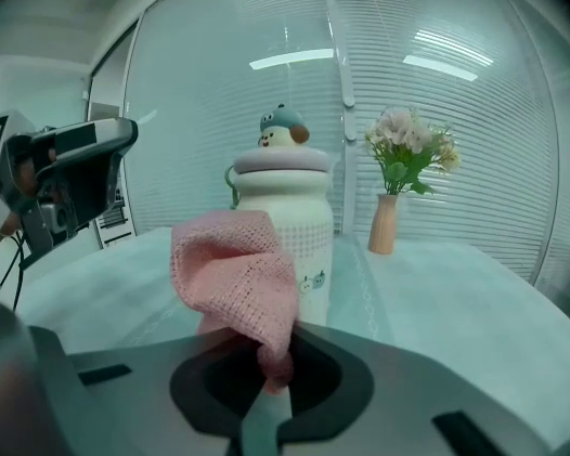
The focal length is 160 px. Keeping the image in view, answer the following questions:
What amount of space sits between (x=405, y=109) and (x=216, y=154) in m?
0.56

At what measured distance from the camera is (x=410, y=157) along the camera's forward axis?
0.24m

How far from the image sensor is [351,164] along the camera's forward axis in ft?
1.41

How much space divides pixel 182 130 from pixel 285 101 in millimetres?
424

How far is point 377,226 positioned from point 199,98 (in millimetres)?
741

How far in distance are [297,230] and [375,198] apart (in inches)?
17.71

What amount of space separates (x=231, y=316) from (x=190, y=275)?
0.03 metres

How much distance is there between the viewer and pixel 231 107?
48.3 cm

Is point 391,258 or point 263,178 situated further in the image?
point 391,258

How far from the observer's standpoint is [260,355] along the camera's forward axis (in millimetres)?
74

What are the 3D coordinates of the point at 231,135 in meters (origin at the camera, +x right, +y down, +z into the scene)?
(-0.181, -0.321, 0.511)

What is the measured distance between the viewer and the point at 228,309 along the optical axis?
0.236 ft

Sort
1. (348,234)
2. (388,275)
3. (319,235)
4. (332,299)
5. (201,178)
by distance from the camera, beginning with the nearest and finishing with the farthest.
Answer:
(319,235)
(332,299)
(388,275)
(348,234)
(201,178)

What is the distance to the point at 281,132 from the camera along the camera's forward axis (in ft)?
0.31

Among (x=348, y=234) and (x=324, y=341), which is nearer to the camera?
(x=324, y=341)

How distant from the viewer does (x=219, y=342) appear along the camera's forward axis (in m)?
0.06

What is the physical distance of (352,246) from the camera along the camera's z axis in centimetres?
39.4

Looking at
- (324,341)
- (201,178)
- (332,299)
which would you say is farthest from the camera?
(201,178)

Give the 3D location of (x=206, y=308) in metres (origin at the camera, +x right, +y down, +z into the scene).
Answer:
(-0.041, 0.041, 0.073)

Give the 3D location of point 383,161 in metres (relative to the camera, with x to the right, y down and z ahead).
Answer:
(0.183, -0.125, 0.273)

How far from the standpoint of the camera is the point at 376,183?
43.5 cm

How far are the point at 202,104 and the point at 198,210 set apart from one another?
41.9 centimetres

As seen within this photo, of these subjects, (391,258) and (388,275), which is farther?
(391,258)
